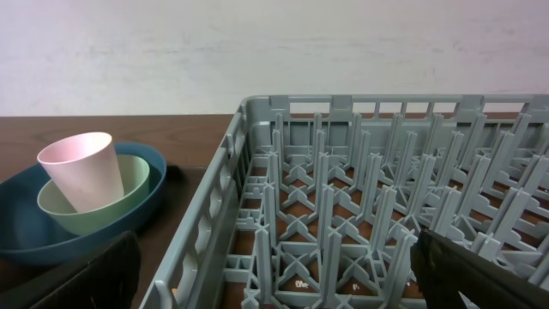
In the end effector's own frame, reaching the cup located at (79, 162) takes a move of 8.1in left, 2.3in down and 7.4in forward.
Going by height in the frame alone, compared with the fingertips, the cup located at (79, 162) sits higher.
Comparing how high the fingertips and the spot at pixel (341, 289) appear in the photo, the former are higher.
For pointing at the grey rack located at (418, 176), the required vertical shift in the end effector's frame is down.
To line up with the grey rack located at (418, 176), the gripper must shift right.
